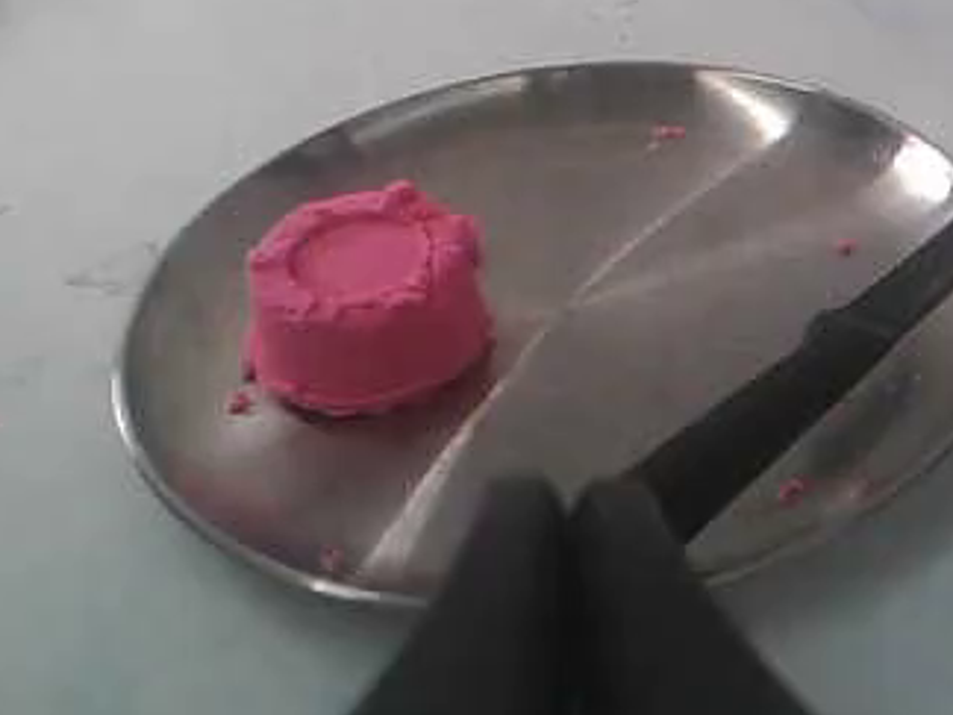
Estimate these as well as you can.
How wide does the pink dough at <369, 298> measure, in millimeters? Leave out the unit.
68
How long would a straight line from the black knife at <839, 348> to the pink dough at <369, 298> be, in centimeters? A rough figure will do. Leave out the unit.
13
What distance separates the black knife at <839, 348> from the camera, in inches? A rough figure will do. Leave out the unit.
16
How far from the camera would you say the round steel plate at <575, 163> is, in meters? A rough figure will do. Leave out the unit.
0.53
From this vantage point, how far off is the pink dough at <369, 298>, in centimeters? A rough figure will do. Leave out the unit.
41
